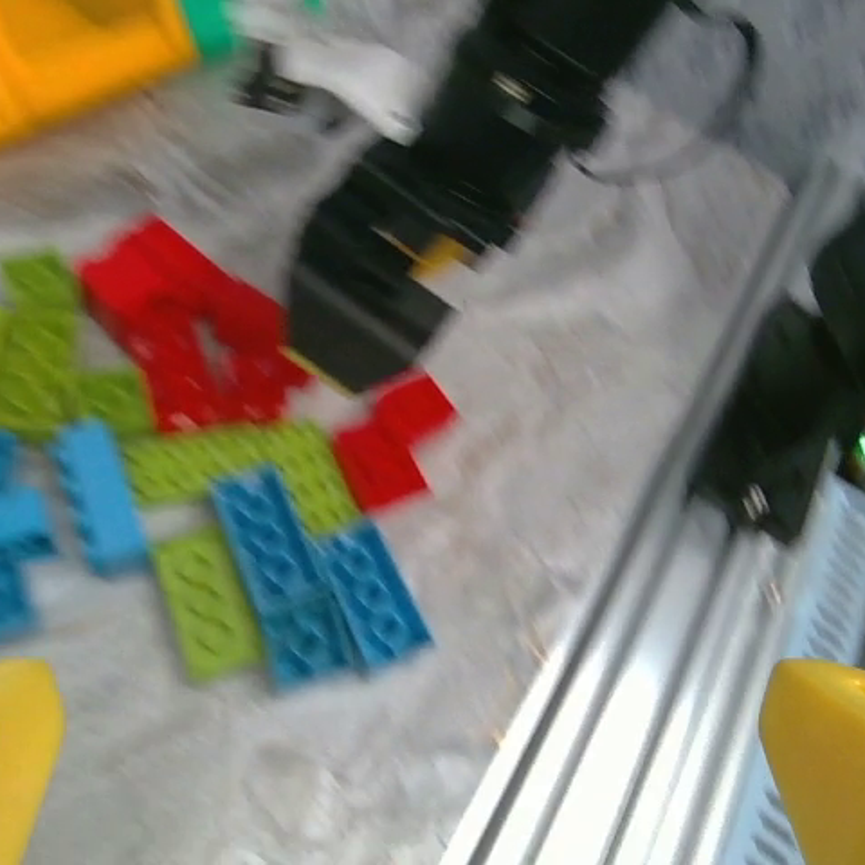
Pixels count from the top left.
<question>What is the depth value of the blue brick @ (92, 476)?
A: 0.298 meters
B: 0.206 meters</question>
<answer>A</answer>
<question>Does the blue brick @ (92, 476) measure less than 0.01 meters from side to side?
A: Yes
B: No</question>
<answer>B</answer>
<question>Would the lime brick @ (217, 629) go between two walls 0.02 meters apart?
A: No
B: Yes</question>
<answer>A</answer>
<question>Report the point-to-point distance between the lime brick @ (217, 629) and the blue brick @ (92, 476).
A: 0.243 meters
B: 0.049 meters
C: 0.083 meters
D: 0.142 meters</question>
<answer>C</answer>
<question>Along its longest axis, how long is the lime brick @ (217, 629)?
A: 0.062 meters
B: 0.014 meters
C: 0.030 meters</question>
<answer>A</answer>
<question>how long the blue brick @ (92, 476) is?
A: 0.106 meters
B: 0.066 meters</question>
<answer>B</answer>
